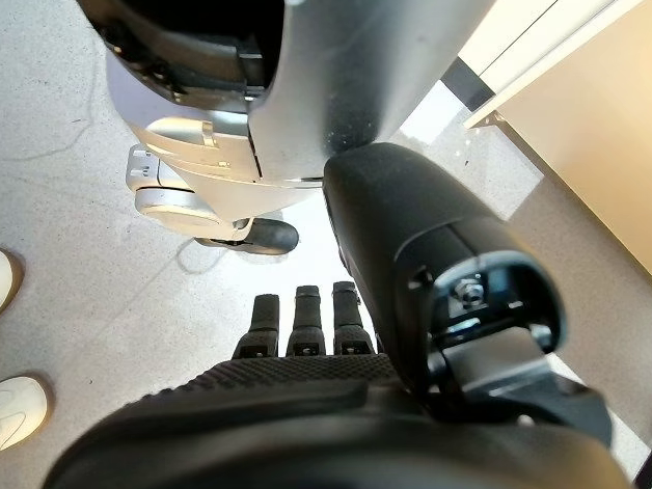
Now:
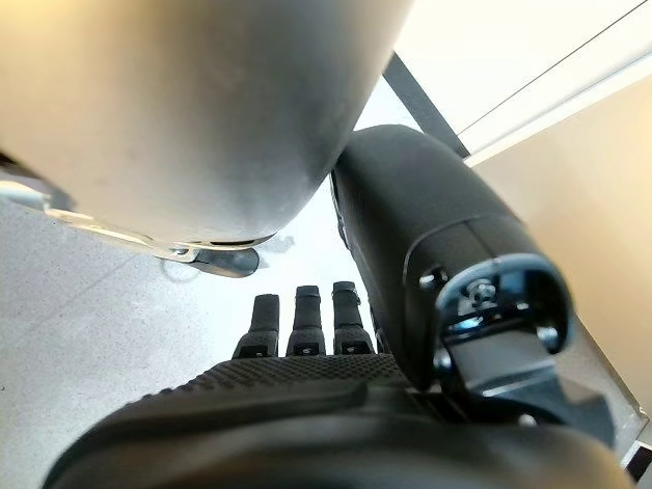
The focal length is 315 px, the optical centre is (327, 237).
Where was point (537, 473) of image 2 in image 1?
on the gripper
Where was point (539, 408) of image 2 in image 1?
on the gripper
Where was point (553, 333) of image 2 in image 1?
on the gripper
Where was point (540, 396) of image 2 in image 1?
on the gripper
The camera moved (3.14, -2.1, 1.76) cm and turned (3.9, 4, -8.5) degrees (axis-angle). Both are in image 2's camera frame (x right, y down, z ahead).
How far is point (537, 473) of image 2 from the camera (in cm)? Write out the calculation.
Match in image 1: it moves with the camera, so can't triangulate
Estimated depth: about 3.9 cm
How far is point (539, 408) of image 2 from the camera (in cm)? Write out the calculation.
Match in image 1: it moves with the camera, so can't triangulate
Estimated depth: about 4.7 cm
